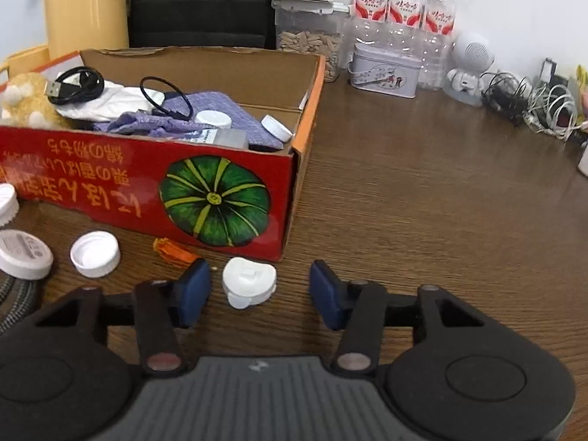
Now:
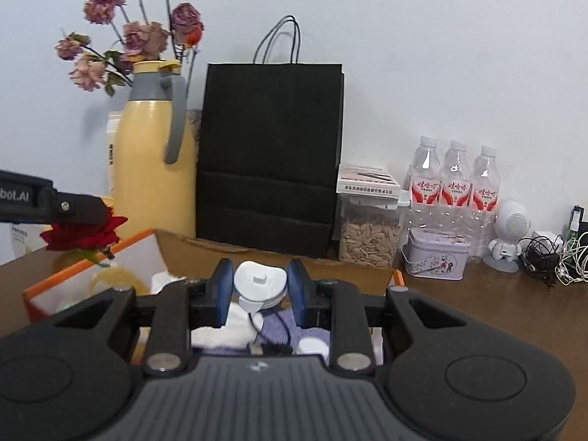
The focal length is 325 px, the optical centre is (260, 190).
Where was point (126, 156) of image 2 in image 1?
out of view
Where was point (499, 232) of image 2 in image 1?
[458, 60]
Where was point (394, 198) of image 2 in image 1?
[328, 2]
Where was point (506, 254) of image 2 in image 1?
[467, 86]
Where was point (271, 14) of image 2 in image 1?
out of view
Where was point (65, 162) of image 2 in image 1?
[15, 37]
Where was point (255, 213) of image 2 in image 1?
[189, 33]
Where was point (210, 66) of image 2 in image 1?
out of view
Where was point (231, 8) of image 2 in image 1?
out of view
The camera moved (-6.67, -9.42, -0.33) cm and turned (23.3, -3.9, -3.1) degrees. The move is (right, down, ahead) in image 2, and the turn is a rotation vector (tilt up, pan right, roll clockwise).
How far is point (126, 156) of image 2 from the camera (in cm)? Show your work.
Match in image 1: out of view, so can't triangulate
Depth ≈ 45.9 cm
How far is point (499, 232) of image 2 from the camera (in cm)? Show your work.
Match in image 1: (458, 60)
Lens distortion: too large to triangulate
Depth ≈ 49.4 cm
